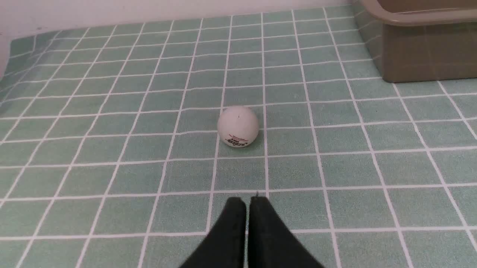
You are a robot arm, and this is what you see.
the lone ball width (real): 4.0 centimetres
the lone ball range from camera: 30.9 centimetres
